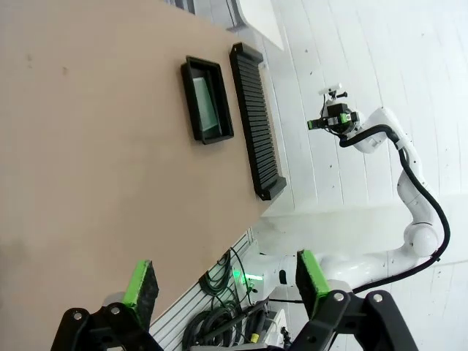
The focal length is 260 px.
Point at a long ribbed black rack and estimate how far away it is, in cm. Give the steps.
Pixel: (258, 121)
Edges: (243, 43), (272, 199)
Span in pixels = √((272 - 243)² + (199 - 43)²) = 159 px
True span ≈ 47.0 cm
Depth = focal length · true span / span in pixels = 260 · 47.0 / 159 = 76.9 cm
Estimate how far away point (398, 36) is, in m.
1.40
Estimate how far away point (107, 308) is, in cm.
9.4
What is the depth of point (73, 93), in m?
0.30
